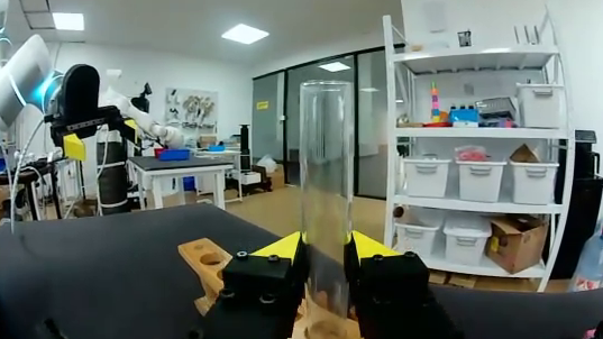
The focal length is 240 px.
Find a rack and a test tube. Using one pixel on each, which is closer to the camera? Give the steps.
Rack: pixel (500, 66), depth ≈ 132.4 cm
Test tube: pixel (325, 100), depth ≈ 9.5 cm
Compare the depths: 9.5 < 132.4
Closer to the camera: test tube
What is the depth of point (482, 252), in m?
1.117
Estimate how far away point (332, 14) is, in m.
3.020
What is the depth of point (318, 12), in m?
3.023
